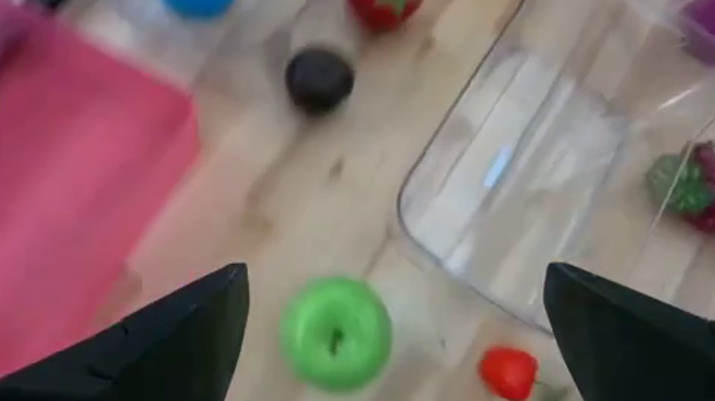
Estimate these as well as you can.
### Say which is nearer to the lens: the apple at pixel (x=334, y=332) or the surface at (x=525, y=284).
The apple at pixel (x=334, y=332) sits closer.

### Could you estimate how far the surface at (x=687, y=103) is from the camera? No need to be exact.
Around 46 cm.

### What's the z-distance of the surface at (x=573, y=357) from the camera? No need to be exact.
The surface at (x=573, y=357) sits about 10 cm away.

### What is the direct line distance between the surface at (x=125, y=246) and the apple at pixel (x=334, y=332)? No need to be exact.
approx 17 cm

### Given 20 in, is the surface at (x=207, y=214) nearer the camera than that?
Yes.

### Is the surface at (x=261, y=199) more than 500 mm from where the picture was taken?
No.

